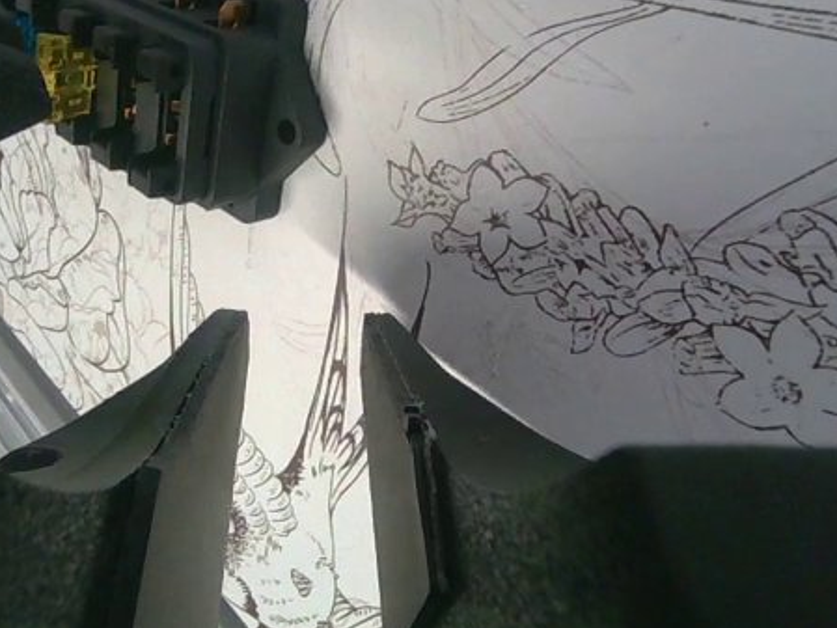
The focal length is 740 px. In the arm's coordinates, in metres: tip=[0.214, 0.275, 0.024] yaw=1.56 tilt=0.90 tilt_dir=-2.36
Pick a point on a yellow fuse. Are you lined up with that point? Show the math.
Yellow fuse: at (69, 68)
Going straight down, the gripper lands at: (354, 297)
Offset right in the image: about -0.052 m
Offset up in the image: about 0.049 m
Image right, in the arm's axes = (cos(yaw), sin(yaw)) = (cos(1.56), sin(1.56)) = (0.011, 1.000)
Image up, in the arm's axes = (-sin(yaw), cos(yaw)) = (-1.000, 0.011)
Move = offset right * image right + offset up * image up = -0.052 * (0.011, 1.000) + 0.049 * (-1.000, 0.011) = (-0.050, -0.051) m
New position = tip + move = (0.214, 0.275) + (-0.050, -0.051) = (0.164, 0.224) m
Distance to move = sqrt((-0.050)^2 + (-0.051)^2) = 0.071 m
Lined up (within 0.02 m)? 0.071 >= 0.02, so no
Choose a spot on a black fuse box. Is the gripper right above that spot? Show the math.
Black fuse box: at (168, 53)
Going straight down, the gripper lands at: (354, 297)
Offset right in the image: about -0.027 m
Offset up in the image: about 0.053 m
Image right, in the arm's axes = (cos(yaw), sin(yaw)) = (cos(1.56), sin(1.56)) = (0.011, 1.000)
Image up, in the arm's axes = (-sin(yaw), cos(yaw)) = (-1.000, 0.011)
Move = offset right * image right + offset up * image up = -0.027 * (0.011, 1.000) + 0.053 * (-1.000, 0.011) = (-0.053, -0.026) m
New position = tip + move = (0.214, 0.275) + (-0.053, -0.026) = (0.161, 0.249) m
Distance to move = sqrt((-0.053)^2 + (-0.026)^2) = 0.059 m
Lined up (within 0.02 m)? 0.059 >= 0.02, so no
